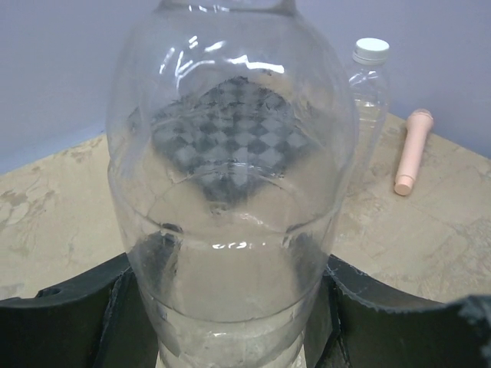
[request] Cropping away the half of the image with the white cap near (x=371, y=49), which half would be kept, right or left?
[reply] left
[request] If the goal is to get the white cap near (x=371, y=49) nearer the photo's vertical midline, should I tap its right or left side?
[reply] right
